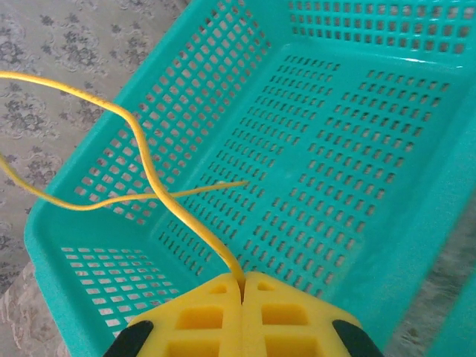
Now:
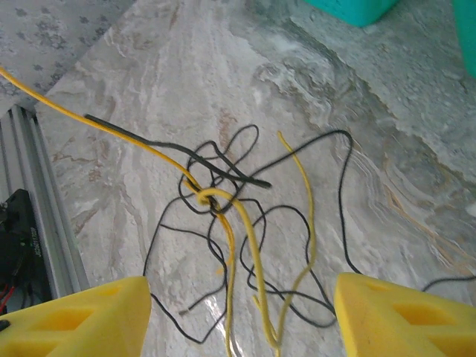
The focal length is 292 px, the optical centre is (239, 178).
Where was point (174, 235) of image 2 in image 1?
out of view
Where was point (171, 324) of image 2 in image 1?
out of view
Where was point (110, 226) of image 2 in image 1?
out of view
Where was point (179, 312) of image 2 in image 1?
out of view
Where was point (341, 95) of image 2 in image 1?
out of view
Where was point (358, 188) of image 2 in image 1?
out of view
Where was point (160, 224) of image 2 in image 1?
out of view
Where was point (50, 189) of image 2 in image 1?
out of view
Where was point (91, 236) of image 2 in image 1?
out of view
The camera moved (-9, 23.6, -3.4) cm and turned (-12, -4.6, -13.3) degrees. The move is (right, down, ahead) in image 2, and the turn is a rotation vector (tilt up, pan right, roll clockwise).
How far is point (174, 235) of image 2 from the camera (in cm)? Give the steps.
Same point in image 1: out of view, so can't triangulate
Depth by eye ≈ 26.8 cm
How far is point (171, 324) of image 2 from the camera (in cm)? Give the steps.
Same point in image 1: out of view, so can't triangulate
Depth by eye ≈ 23.7 cm
